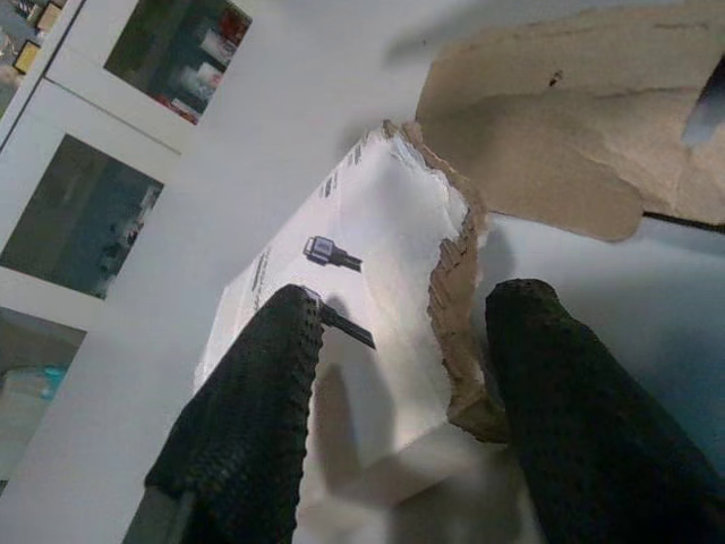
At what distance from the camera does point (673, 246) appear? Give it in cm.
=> roughly 9.1 centimetres
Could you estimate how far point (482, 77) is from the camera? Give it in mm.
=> roughly 157 millimetres
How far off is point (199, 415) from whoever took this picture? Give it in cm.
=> roughly 6.5 centimetres
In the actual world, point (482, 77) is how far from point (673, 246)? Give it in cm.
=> roughly 9.2 centimetres
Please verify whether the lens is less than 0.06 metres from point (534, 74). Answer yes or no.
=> no
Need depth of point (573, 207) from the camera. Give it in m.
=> roughly 0.109 metres
